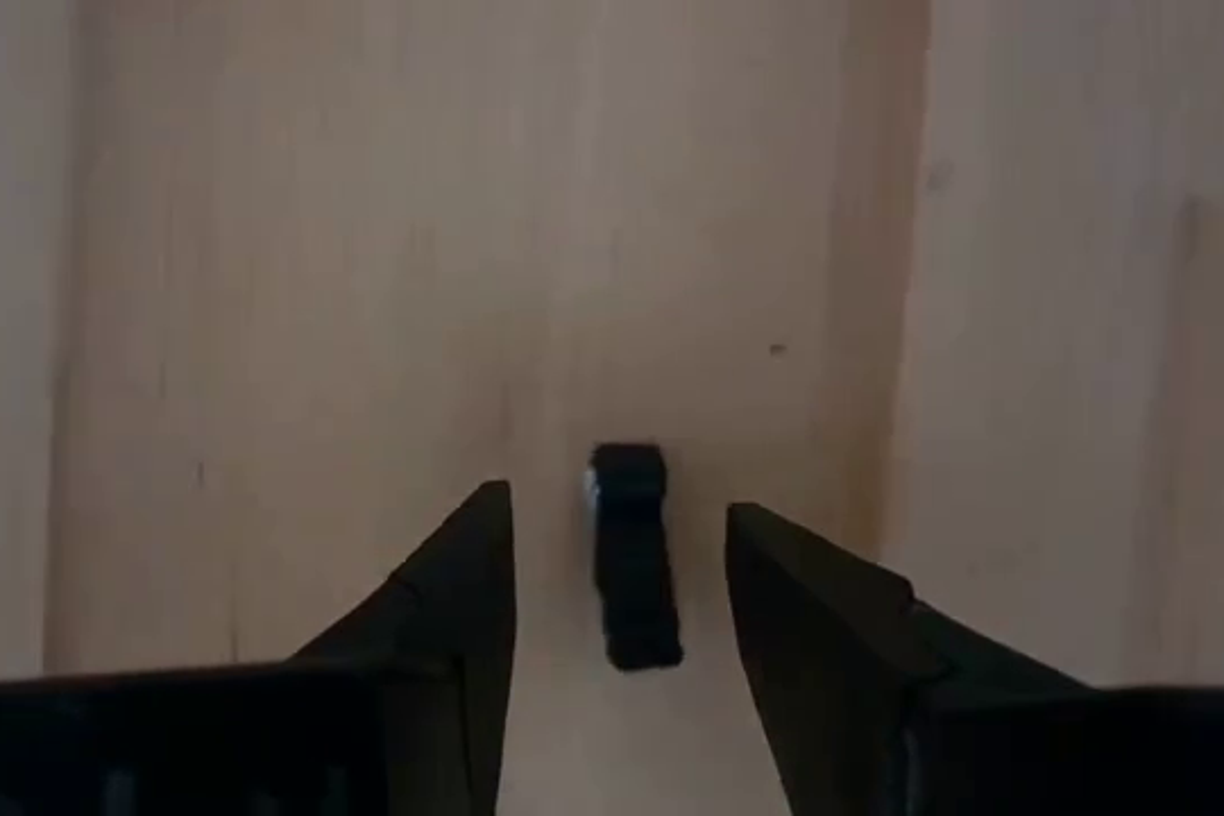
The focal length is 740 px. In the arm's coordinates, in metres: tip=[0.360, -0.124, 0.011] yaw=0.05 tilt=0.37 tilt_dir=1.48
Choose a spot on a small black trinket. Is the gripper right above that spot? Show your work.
Small black trinket: at (633, 556)
Going straight down, the gripper lands at: (654, 536)
Offset right in the image ≈ -0.004 m
Offset up in the image ≈ -0.003 m
Image right, in the arm's axes = (cos(yaw), sin(yaw)) = (cos(0.05), sin(0.05)) = (0.999, 0.050)
Image up, in the arm's axes = (-sin(yaw), cos(yaw)) = (-0.050, 0.999)
Move = offset right * image right + offset up * image up = -0.004 * (0.999, 0.050) + (-0.003) * (-0.050, 0.999) = (-0.004, -0.003) m
Target = tip + move = (0.360, -0.124) + (-0.004, -0.003) = (0.356, -0.127) m
Distance to move = sqrt((-0.004)^2 + (-0.003)^2) = 0.005 m
Lined up (within 0.02 m)? 0.005 < 0.02, so yes
